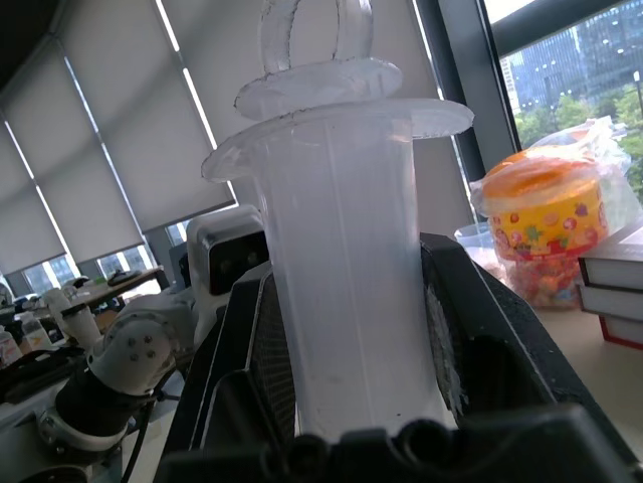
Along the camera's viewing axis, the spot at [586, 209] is 450 mm out.
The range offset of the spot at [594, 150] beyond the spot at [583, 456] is 385 mm.
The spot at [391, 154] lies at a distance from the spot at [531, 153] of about 464 mm.
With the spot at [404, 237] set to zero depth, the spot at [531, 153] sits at 385 mm.
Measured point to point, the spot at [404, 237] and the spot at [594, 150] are 470 mm apart.
